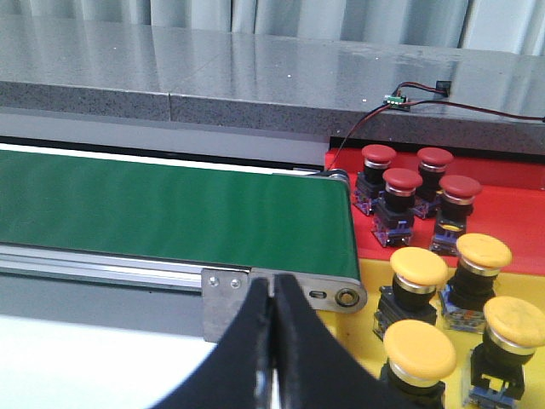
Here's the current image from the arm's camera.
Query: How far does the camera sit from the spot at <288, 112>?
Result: 550 mm
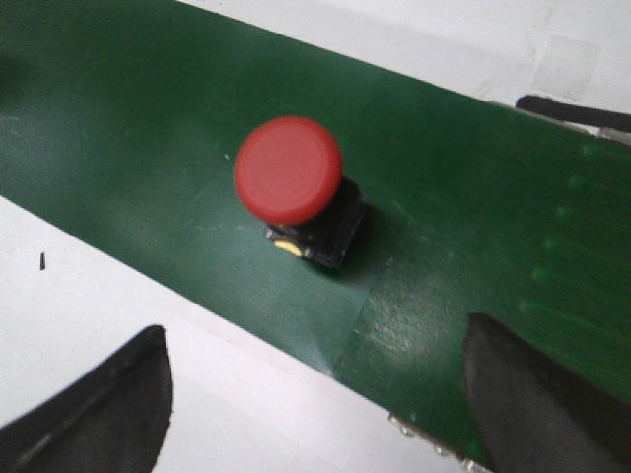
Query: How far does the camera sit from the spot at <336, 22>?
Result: 348 mm
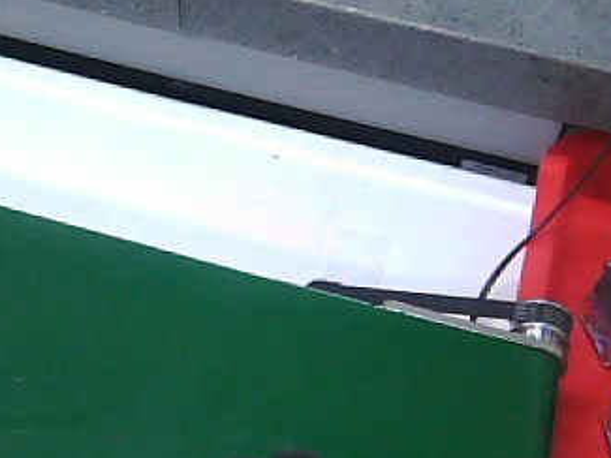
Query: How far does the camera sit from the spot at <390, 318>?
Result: 391 mm
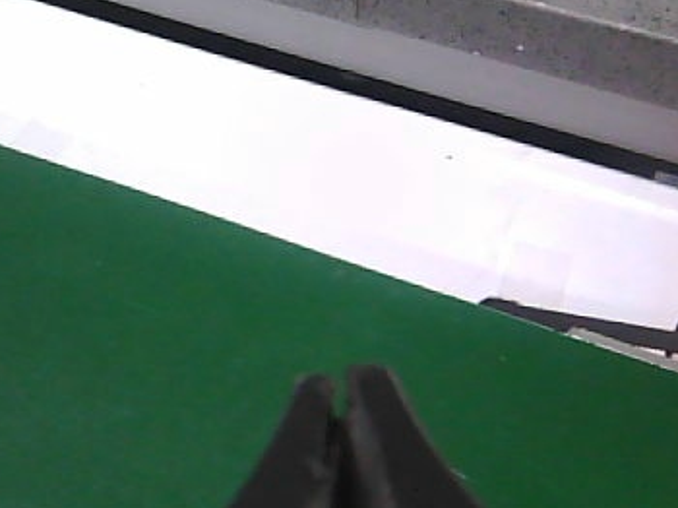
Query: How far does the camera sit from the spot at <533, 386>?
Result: 350 mm
